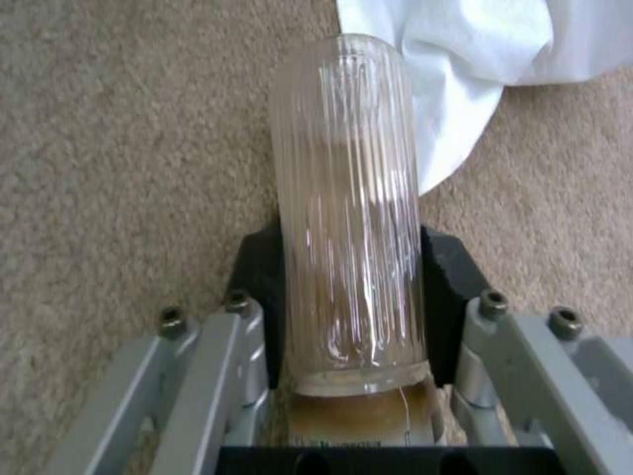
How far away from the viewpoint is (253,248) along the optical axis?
0.342ft

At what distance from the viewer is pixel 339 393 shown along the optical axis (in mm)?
93

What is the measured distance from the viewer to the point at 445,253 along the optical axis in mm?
101

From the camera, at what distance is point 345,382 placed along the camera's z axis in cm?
9.3

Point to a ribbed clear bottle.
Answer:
[348, 218]

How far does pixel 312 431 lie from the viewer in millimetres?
93

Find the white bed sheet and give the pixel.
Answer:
(454, 60)

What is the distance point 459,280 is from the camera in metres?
0.09

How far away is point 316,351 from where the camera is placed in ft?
0.32
